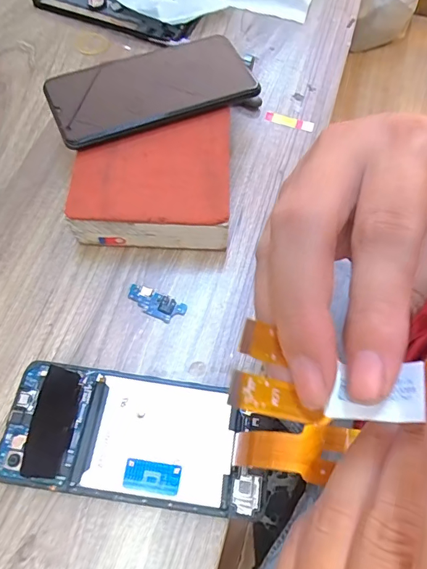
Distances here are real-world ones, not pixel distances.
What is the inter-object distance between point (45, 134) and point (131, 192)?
13.1 cm

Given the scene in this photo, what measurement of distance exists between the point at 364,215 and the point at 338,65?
0.36 m

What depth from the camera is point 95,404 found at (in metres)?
0.27

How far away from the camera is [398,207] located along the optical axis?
137 millimetres

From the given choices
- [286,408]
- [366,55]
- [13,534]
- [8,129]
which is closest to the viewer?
[286,408]

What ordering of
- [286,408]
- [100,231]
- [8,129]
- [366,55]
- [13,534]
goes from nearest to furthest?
[286,408] → [13,534] → [100,231] → [8,129] → [366,55]

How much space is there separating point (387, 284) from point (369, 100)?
149.5 cm

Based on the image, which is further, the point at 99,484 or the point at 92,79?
the point at 92,79

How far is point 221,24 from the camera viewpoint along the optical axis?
454 millimetres

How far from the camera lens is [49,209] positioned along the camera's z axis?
1.119ft

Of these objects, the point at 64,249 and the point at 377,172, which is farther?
the point at 64,249

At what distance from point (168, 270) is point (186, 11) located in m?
0.28

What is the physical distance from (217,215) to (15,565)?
0.797 ft

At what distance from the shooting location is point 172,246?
0.33m

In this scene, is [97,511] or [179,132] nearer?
[97,511]

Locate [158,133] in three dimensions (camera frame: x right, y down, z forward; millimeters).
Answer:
(-42, -116, 326)

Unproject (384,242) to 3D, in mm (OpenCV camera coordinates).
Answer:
(54, -13, 134)

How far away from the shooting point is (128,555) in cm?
24.2

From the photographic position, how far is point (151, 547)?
0.24m

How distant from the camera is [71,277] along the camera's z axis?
317mm

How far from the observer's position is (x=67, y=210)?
29.5 cm

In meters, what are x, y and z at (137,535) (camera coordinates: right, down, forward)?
(-0.044, 0.146, 0.246)

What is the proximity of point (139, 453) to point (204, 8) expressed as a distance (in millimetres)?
429
